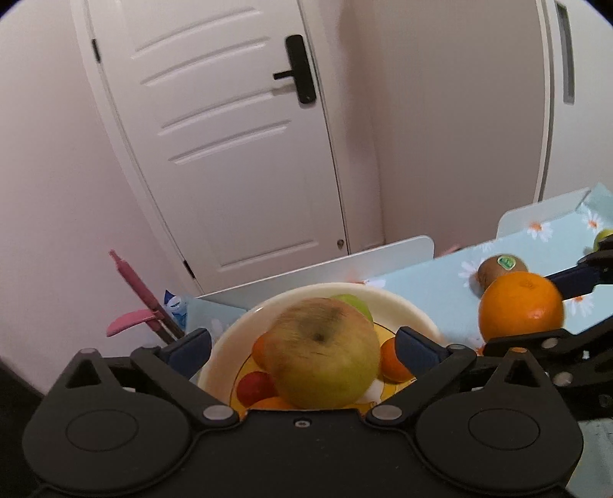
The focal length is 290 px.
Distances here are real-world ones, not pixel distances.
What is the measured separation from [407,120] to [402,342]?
2.749 ft

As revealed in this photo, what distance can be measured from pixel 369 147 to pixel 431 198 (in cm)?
41.6

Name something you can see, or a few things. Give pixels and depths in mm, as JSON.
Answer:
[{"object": "apple", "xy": [324, 353], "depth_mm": 129}]

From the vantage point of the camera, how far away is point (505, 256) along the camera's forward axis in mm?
240

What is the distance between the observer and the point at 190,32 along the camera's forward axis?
2.269 feet

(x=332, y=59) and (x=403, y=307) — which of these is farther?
(x=332, y=59)

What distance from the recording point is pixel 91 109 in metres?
0.708

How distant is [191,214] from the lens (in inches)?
44.42

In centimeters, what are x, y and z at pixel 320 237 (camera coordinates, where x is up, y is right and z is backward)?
(12.9, 8.1, -132.2)

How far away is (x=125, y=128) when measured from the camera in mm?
847

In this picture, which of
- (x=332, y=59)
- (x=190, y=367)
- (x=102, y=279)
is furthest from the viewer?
(x=332, y=59)

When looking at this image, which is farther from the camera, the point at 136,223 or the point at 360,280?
the point at 136,223

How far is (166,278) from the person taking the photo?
115.8 cm

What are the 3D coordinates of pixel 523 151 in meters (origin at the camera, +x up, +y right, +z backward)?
(0.201, 0.392, -0.363)

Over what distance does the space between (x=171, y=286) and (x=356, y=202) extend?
913 millimetres

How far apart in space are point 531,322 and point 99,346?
864 mm

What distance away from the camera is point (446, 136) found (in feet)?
1.961

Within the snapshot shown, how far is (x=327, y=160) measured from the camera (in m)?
1.092
